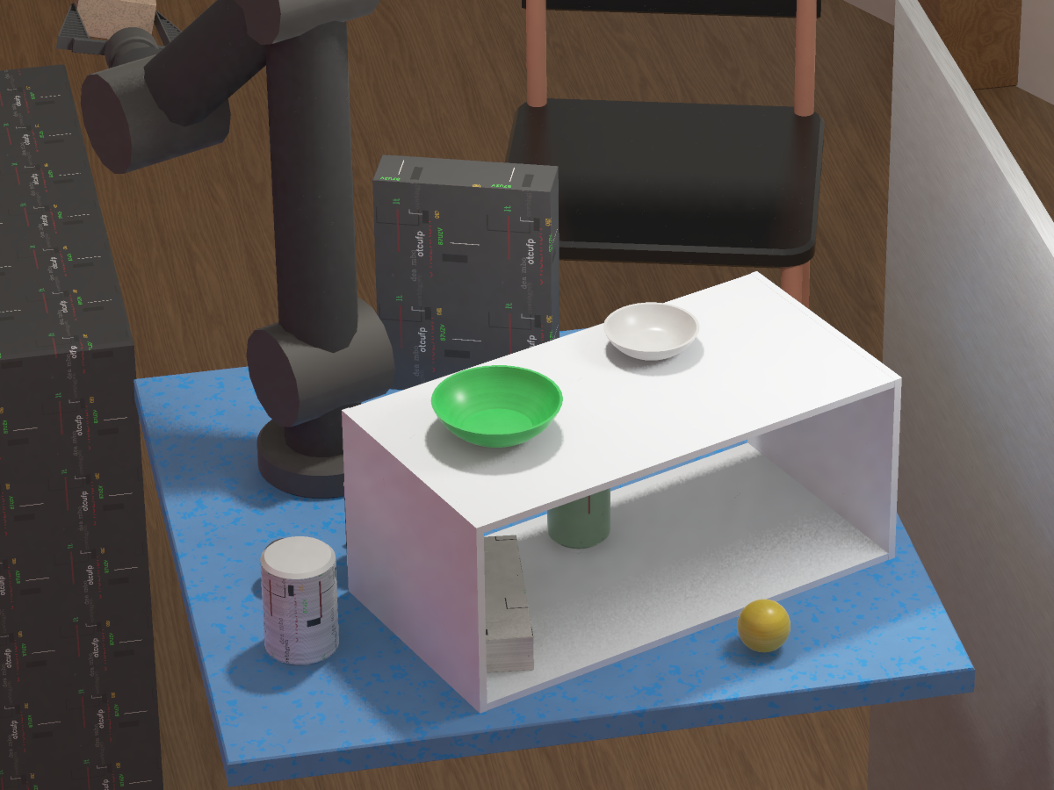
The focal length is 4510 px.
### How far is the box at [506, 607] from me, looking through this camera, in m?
4.46

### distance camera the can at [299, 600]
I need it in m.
4.42

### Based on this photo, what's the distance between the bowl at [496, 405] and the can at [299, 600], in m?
0.27

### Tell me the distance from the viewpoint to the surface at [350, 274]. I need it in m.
4.63

